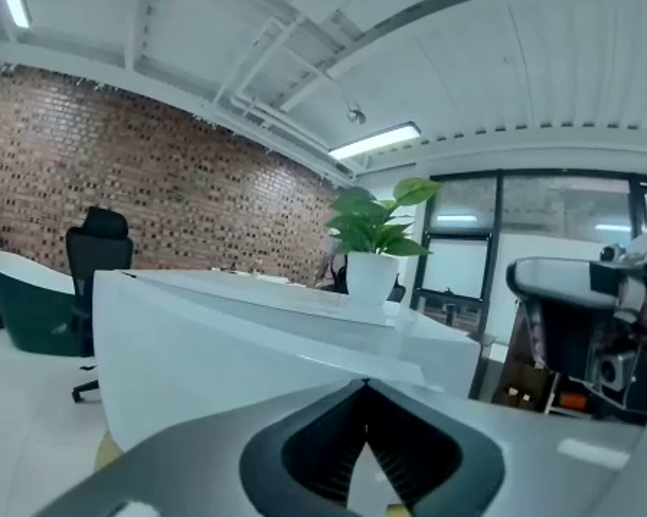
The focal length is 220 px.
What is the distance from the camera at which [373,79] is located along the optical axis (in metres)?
1.756

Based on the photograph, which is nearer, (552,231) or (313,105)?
(552,231)

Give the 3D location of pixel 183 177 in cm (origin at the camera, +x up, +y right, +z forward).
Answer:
(86.2, -150.2, 217.2)

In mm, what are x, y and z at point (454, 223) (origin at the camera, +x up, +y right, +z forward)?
(464, 1609, 2401)

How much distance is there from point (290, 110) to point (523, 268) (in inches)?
119.43

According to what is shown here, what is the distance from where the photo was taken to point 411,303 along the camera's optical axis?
2703 mm

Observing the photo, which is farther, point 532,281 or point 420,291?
point 420,291

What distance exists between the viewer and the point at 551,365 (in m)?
0.109

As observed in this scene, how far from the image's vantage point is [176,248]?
2193 millimetres

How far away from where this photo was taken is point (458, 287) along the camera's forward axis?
2.259 metres

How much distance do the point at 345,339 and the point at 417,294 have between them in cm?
276.7

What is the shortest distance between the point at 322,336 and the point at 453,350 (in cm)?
12.9

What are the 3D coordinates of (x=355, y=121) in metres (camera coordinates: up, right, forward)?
(1.339, 0.263, 1.954)

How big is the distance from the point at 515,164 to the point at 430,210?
121.0 cm

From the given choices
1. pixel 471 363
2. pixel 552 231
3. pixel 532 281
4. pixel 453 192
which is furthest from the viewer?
pixel 453 192

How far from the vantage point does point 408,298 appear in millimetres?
2735

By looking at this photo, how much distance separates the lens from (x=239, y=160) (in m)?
2.527

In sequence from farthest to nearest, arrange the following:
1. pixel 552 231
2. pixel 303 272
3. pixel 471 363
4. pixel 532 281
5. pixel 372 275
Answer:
pixel 303 272 > pixel 552 231 > pixel 372 275 > pixel 471 363 > pixel 532 281

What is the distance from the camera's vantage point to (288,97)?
84.07 inches

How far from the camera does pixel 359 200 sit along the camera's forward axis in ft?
0.897

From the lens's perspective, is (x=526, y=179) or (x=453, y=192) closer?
(x=526, y=179)

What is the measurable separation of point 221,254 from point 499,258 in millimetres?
3165

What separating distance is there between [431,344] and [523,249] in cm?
258.7
